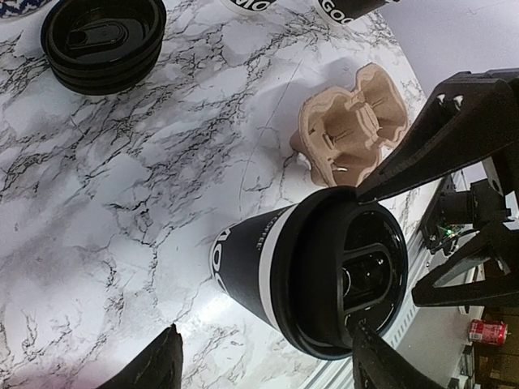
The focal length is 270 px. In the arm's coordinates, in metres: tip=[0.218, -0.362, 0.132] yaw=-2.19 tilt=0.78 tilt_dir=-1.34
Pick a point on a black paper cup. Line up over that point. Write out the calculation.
Black paper cup: at (294, 263)
Where the gripper would land: (179, 288)
Offset right in the image ≈ 0.016 m
Offset up in the image ≈ 0.029 m
Image right, in the arm's axes = (cos(yaw), sin(yaw)) = (cos(-2.19), sin(-2.19)) = (-0.580, -0.814)
Image up, in the arm's axes = (-sin(yaw), cos(yaw)) = (0.814, -0.580)
Move = offset right × image right + offset up × image up = 0.016 × (-0.580, -0.814) + 0.029 × (0.814, -0.580) = (0.014, -0.030) m
Target = tip + move = (0.218, -0.362) + (0.014, -0.030) = (0.232, -0.392) m
Length of the move = √(0.014² + (-0.030)²) = 0.033 m
Lined up already (within 0.02 m)? 0.033 ≥ 0.02, so no
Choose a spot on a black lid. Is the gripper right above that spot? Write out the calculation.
Black lid: at (101, 44)
Where the gripper would land: (179, 288)
Offset right in the image ≈ -0.077 m
Offset up in the image ≈ 0.170 m
Image right, in the arm's axes = (cos(yaw), sin(yaw)) = (cos(-2.19), sin(-2.19)) = (-0.580, -0.814)
Image up, in the arm's axes = (-sin(yaw), cos(yaw)) = (0.814, -0.580)
Move = offset right × image right + offset up × image up = -0.077 × (-0.580, -0.814) + 0.170 × (0.814, -0.580) = (0.183, -0.036) m
Target = tip + move = (0.218, -0.362) + (0.183, -0.036) = (0.401, -0.398) m
Length of the move = √(0.183² + (-0.036)²) = 0.187 m
Lined up (within 0.02 m)? 0.187 ≥ 0.02, so no
